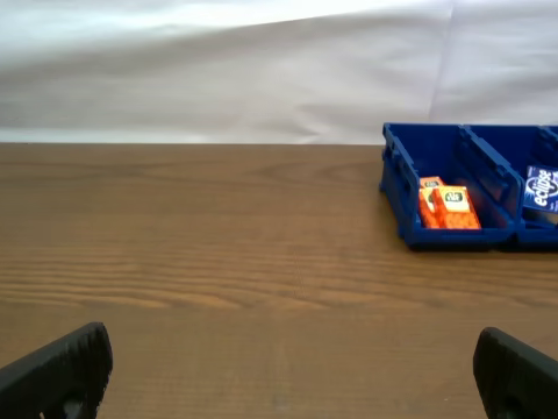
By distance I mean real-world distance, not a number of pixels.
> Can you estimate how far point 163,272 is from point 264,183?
Approximately 0.195m.
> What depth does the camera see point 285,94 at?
It's 0.553m away.
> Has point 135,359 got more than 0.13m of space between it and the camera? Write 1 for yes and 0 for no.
1
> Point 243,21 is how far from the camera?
0.503m or so.
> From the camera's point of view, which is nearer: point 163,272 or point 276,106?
Should be point 163,272.
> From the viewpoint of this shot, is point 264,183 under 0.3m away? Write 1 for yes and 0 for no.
0
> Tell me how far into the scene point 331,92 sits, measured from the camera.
0.549m from the camera.
